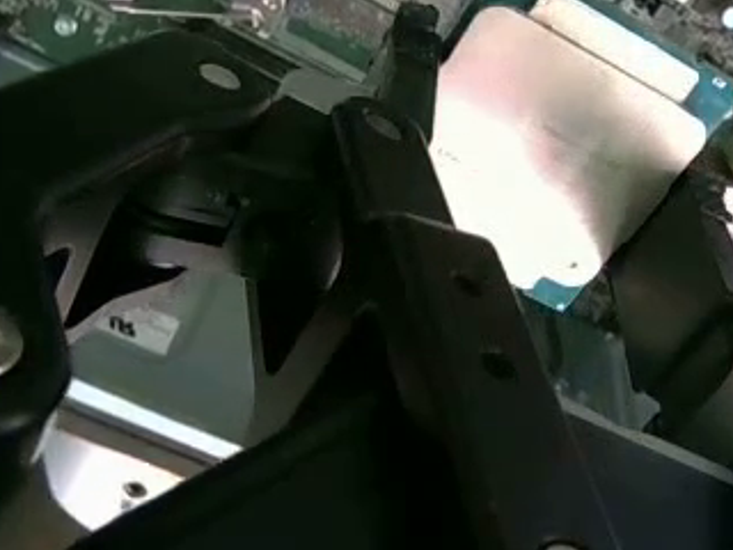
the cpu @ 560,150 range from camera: 141 mm
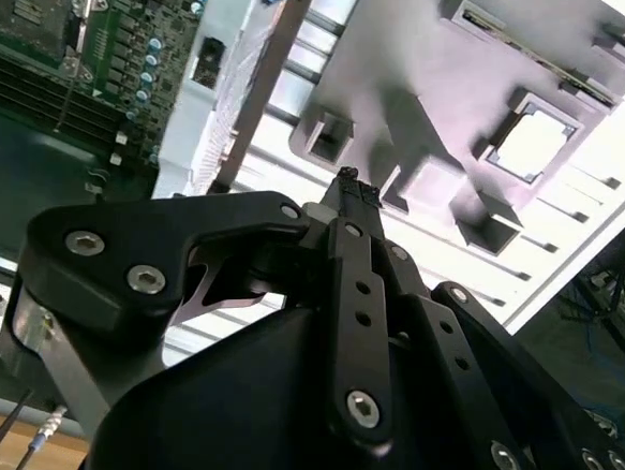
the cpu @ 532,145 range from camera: 336 mm
